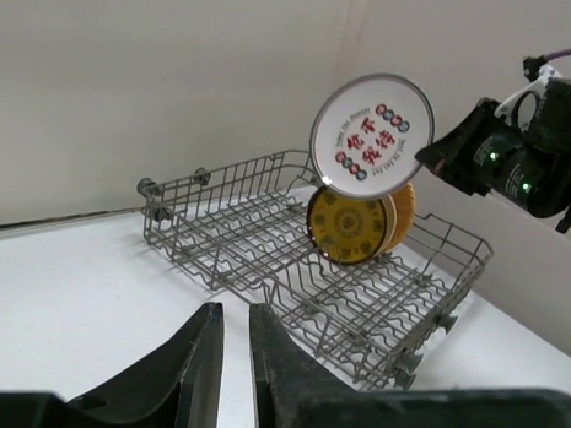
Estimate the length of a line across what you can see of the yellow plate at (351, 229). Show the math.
Actual span: about 15.2 cm
Edge pixels: (307, 222), (393, 234)
Span in pixels = sqrt((393 - 307)^2 + (234 - 222)^2) = 87 px
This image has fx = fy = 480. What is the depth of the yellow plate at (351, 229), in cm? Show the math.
Distance from the camera = focal length * actual span / span in pixels = 480 * 15.2 / 87 = 83.9 cm
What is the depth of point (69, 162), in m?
0.759
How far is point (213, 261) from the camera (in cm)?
76.4
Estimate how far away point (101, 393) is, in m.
0.079
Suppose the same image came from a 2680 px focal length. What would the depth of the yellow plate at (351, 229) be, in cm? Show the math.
Distance from the camera = focal length * actual span / span in pixels = 2680 * 15.2 / 87 = 468.2 cm
